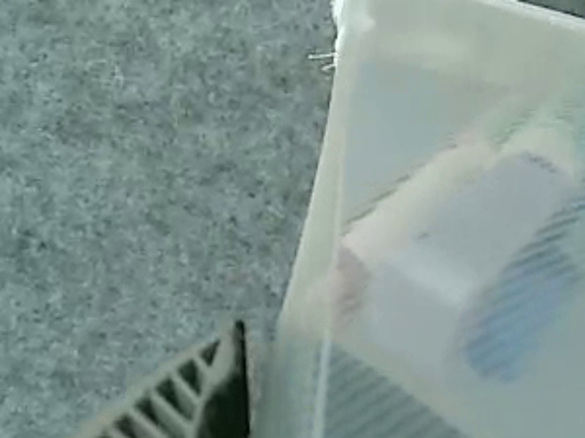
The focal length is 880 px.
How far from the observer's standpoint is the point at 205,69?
0.237 meters

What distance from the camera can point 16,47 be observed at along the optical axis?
0.770ft

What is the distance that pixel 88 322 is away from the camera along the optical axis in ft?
0.764

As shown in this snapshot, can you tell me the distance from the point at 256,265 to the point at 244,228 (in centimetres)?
1.0

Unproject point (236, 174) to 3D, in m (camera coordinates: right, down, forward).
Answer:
(-0.015, -0.012, 0.235)

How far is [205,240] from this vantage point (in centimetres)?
23.4

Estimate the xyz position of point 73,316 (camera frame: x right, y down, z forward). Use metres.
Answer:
(-0.057, 0.026, 0.233)

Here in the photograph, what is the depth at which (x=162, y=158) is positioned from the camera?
0.770 ft

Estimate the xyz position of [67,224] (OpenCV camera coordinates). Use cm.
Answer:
(-5.9, 0.2, 23.3)

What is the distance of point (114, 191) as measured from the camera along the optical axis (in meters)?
0.234

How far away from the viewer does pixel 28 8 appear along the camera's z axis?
0.772ft

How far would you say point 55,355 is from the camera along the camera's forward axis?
0.233m

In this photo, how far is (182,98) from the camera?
0.236m
